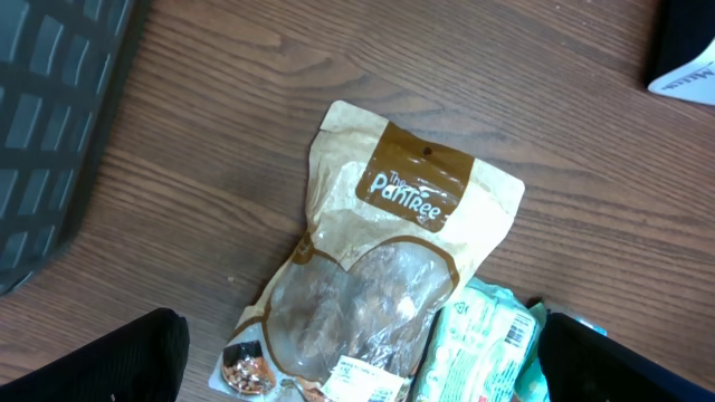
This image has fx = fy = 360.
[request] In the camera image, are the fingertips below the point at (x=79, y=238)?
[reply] yes
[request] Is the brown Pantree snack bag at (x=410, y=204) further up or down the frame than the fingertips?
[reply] up
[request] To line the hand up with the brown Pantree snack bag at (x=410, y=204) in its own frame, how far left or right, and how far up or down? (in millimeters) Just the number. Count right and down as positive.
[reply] [36, 40]
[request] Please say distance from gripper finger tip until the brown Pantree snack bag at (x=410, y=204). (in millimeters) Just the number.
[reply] 164
